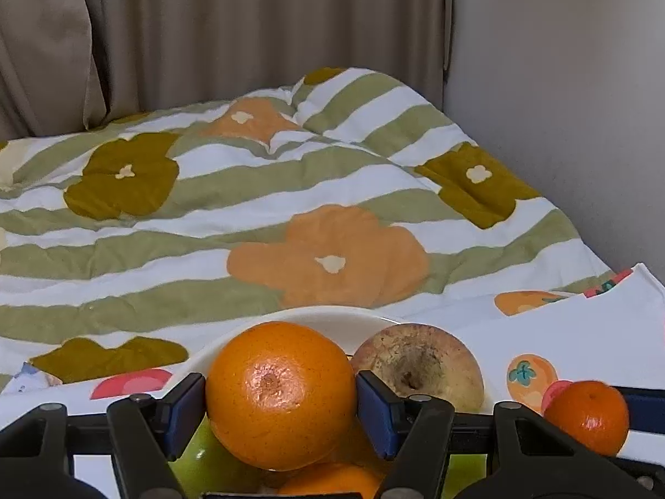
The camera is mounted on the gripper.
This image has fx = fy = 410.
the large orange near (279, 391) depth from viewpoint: 13 centimetres
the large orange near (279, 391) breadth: 5 centimetres
